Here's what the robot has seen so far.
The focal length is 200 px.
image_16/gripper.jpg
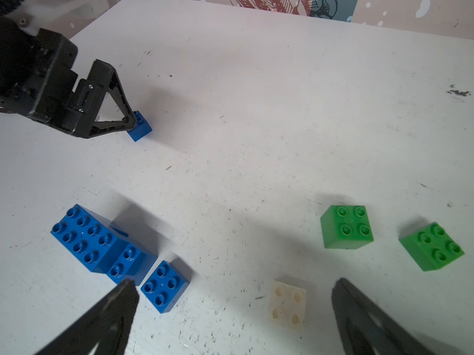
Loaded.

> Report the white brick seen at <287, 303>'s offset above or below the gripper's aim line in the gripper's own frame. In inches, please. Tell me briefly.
Just 3.4 inches down.
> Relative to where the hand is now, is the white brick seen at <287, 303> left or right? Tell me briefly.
right
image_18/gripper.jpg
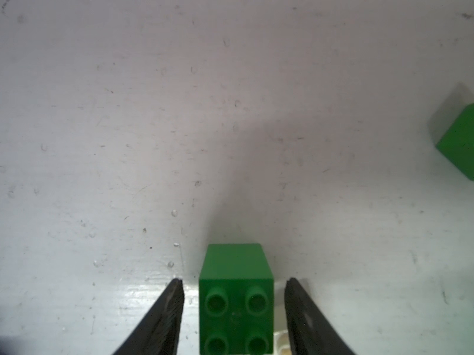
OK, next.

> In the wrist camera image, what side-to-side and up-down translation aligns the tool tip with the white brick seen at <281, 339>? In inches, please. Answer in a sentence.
Jog 0.9 inches right and 1.1 inches down.
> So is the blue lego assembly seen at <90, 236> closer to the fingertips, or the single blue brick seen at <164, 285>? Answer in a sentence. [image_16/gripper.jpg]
The single blue brick is nearer.
